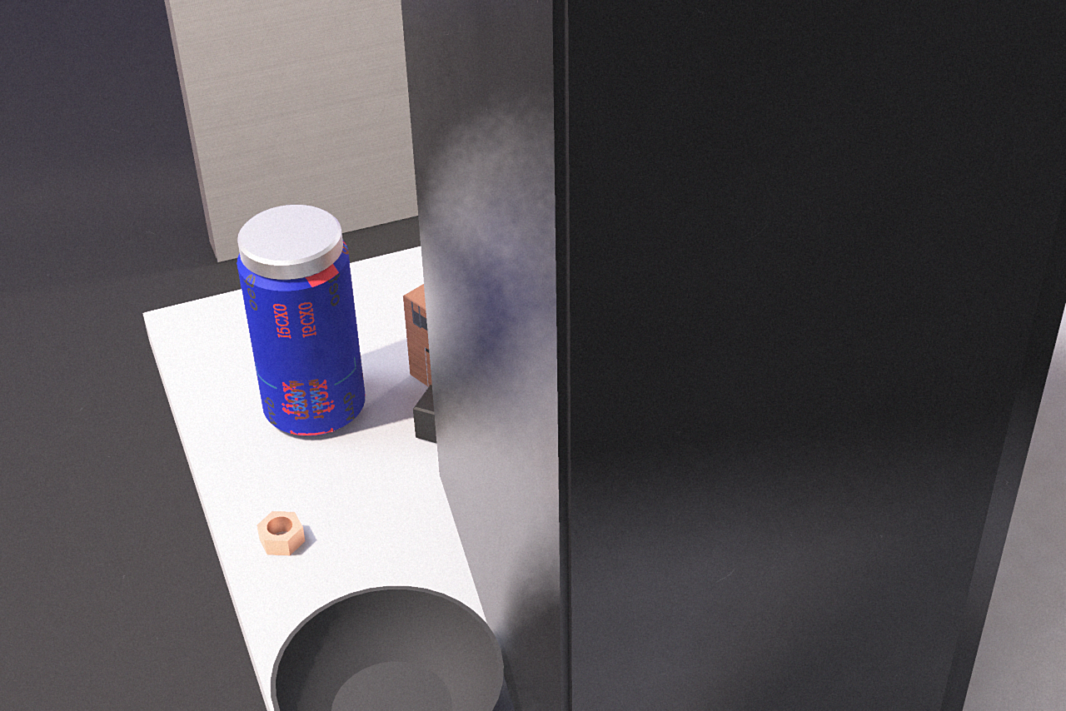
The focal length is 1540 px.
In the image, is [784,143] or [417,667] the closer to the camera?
[784,143]

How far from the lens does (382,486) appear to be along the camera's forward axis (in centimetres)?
102.1

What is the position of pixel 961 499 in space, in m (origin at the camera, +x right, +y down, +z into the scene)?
(0.193, 0.065, 0.695)

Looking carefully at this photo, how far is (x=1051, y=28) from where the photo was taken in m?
0.54

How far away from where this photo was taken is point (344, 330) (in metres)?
1.01

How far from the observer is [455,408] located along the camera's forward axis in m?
0.89

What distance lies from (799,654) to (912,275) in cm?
22.1

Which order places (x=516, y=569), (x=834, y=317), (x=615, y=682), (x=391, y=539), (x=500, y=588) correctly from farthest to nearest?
1. (x=391, y=539)
2. (x=500, y=588)
3. (x=516, y=569)
4. (x=615, y=682)
5. (x=834, y=317)

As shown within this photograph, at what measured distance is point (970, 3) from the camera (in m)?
0.53

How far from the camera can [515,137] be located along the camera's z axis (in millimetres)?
586

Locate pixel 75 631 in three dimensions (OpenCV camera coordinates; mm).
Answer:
(-583, 352, 1969)

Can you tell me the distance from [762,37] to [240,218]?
2.10 metres

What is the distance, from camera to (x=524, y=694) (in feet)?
2.73

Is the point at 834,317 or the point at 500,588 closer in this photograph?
the point at 834,317

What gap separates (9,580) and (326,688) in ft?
4.24

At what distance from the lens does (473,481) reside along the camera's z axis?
87.3 cm

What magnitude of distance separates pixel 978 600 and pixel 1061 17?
318 mm
